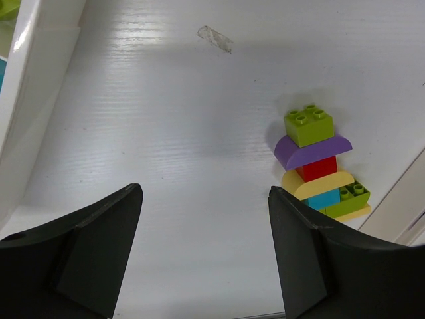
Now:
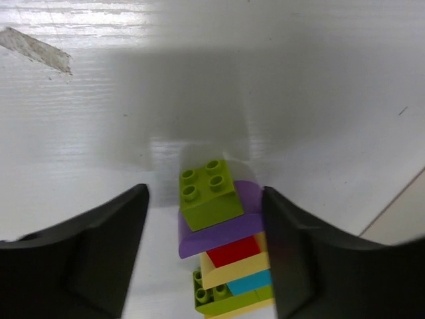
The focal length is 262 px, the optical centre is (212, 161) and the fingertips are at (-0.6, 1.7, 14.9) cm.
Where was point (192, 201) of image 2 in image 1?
[302, 124]
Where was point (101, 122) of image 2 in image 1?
[242, 84]
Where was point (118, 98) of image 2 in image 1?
[253, 69]
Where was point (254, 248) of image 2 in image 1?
[334, 167]
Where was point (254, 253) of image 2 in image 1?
[333, 172]
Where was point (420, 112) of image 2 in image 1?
out of view
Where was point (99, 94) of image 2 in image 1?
[243, 66]
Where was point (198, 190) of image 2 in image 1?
[307, 118]
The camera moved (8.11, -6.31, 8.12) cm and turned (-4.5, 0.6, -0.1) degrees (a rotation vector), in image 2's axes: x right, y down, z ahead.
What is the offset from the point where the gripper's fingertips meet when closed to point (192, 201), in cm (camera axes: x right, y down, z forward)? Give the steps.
Match in image 1: (302, 124)
Lens distortion: small
With the camera's turn undone = (302, 124) rotated by (4.5, -0.6, 0.1) degrees = (300, 103)
Shift in x = 300 − 192 = 108 px
Pixels from centre = 300 − 212 = 88 px
Depth = (focal length × move right − pixels from centre × move ahead) / shift = (262 × 8.11 − 88 × 8.12) / 108 = (2124.82 − 714.56) / 108 = 1410.26 / 108 = 13.1 cm
Right of the camera = (x − centre x) × depth / focal length = (192 − 212) × 13.1 / 262 = -1.0 cm
Down from the camera = (y − centre y) × depth / focal length = (201 − 161) × 13.1 / 262 = 2.0 cm
Offset = (right, down, depth) − fingertips = (-1.0, 2.0, 13.1) − (-0.6, 1.7, 14.9) = (-0.4, 0.3, -1.8) cm
If I closed now, would that point be between the fingertips? maybe
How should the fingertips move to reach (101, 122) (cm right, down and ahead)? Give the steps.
Match in image 1: (242, 84)
Lens distortion: small
With the camera's turn undone = (242, 84) rotated by (4.5, -0.6, 0.1) degrees = (240, 61)
Shift in x = 240 − 101 = 139 px
Pixels from centre = 240 − 212 = 28 px
Depth = (focal length × move right − pixels from centre × move ahead) / shift = (262 × 8.11 − 28 × 8.12) / 139 = (2124.82 − 227.36) / 139 = 1897.46 / 139 = 13.7 cm
Right of the camera = (x − centre x) × depth / focal length = (101 − 212) × 13.7 / 262 = -5.8 cm
Down from the camera = (y − centre y) × depth / focal length = (122 − 161) × 13.7 / 262 = -2.0 cm
Offset = (right, down, depth) − fingertips = (-5.8, -2.0, 13.7) − (-0.6, 1.7, 14.9) = (-5.2, -3.7, -1.2) cm
If I closed now, would that point be between the fingertips? no
